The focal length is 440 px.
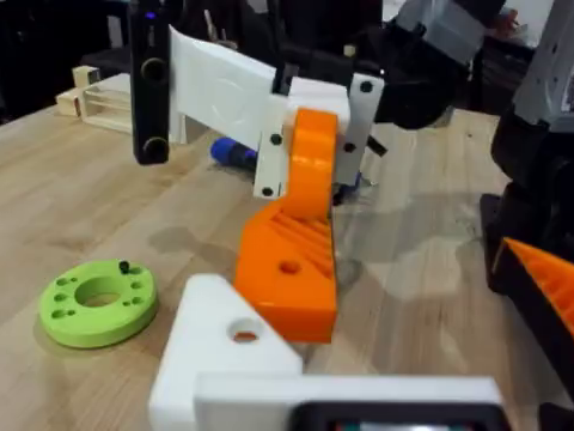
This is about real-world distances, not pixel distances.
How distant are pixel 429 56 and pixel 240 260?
0.248 metres

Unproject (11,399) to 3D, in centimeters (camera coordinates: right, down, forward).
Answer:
(-18.5, 12.4, 29.7)

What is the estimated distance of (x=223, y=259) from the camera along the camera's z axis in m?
0.438

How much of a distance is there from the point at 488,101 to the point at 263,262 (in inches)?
61.41

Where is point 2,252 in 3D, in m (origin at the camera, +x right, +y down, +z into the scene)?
(-0.271, 0.035, 0.423)

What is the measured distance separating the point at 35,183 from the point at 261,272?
47.7 cm

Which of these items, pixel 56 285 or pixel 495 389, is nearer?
pixel 495 389

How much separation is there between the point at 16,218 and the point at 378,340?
0.394 m

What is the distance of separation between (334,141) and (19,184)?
1.561 feet

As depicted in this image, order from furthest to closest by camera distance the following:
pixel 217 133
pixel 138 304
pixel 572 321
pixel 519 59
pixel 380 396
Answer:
pixel 519 59, pixel 217 133, pixel 138 304, pixel 572 321, pixel 380 396

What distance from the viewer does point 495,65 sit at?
1.450 m

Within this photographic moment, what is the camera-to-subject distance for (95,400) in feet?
0.987

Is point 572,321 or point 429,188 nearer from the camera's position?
point 572,321

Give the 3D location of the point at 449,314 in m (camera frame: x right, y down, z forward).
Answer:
(0.149, 0.091, 0.396)

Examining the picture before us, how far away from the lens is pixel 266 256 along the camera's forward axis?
171 mm

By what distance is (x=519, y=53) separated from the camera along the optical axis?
132.9 centimetres

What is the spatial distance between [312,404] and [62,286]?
308 millimetres

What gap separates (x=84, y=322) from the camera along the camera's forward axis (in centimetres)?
33.1

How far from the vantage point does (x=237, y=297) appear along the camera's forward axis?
0.497 ft

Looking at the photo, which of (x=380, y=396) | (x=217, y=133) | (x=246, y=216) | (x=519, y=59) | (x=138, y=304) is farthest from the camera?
(x=519, y=59)

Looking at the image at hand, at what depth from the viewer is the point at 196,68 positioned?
31.2 cm

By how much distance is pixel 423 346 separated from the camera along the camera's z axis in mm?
362

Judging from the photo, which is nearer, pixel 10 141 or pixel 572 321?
pixel 572 321
